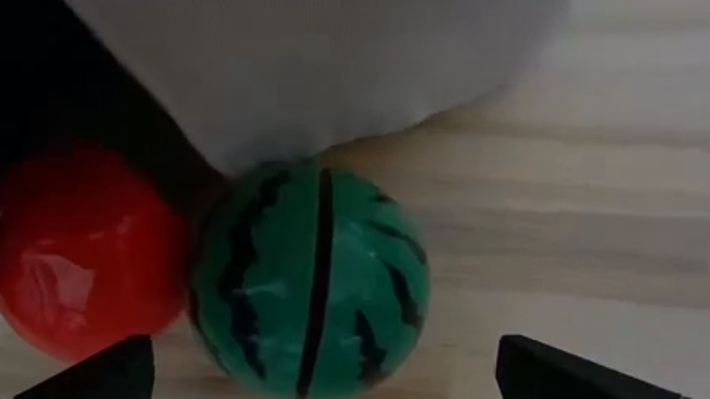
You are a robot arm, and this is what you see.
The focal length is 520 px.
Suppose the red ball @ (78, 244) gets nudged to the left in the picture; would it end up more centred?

no

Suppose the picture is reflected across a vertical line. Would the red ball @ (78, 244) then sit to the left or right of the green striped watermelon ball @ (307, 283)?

right

